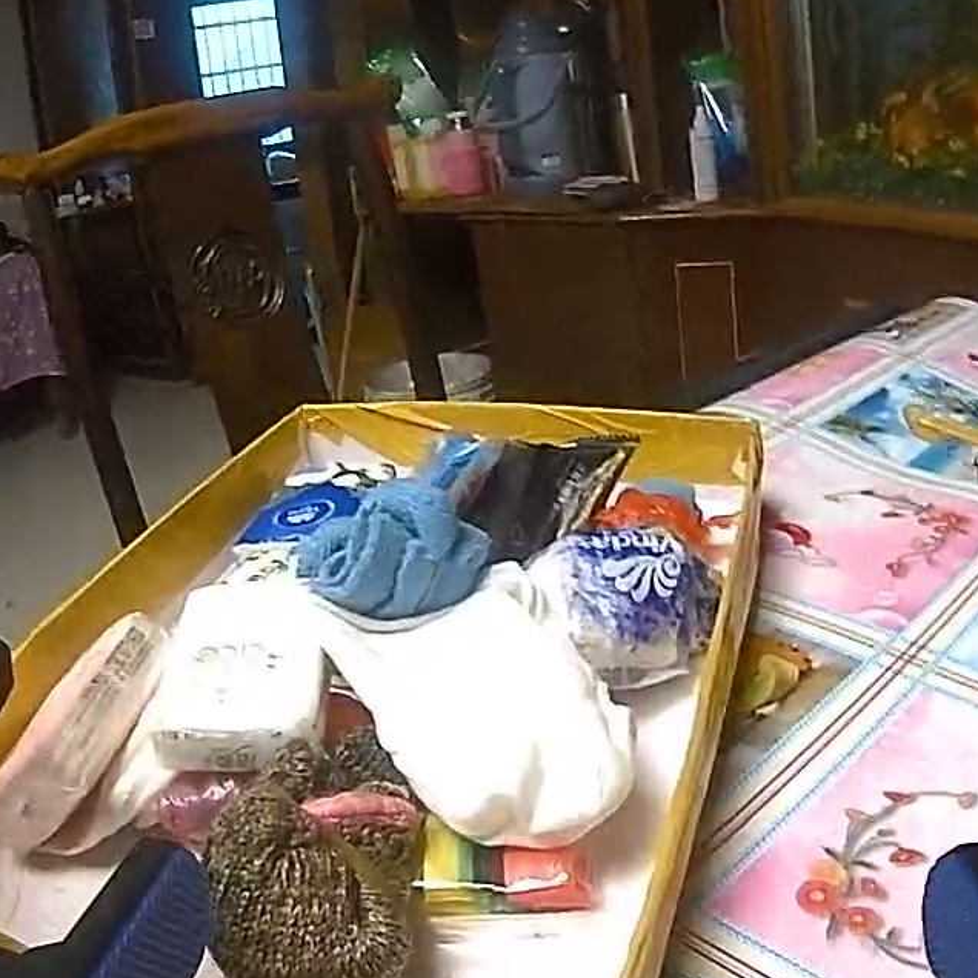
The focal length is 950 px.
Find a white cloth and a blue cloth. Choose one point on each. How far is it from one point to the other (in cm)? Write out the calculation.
White cloth: at (488, 709), depth: about 24.0 cm
Blue cloth: at (386, 563), depth: about 27.8 cm
Difference across the image: about 5.1 cm
Depth difference = 27.8 - 24.0 = 3.8 cm
Total distance = sqrt(difference across the image^2 + depth difference^2) = sqrt(5.1^2 + 3.8^2) = 6.4 cm
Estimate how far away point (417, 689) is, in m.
0.25
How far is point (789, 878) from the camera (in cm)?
24.6
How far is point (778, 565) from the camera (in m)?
0.40
